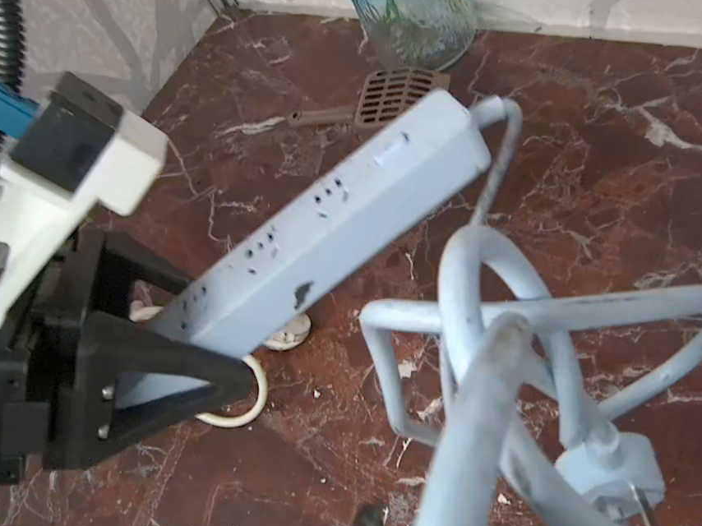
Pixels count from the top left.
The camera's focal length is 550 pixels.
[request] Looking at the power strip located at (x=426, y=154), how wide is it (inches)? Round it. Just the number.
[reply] 2
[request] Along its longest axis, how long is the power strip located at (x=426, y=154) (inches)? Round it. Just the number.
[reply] 6
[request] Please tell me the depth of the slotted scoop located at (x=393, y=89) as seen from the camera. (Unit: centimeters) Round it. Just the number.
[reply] 60
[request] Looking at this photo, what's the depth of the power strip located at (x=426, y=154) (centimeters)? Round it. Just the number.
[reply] 25
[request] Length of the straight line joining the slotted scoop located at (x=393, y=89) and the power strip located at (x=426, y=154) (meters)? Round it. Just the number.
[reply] 0.37
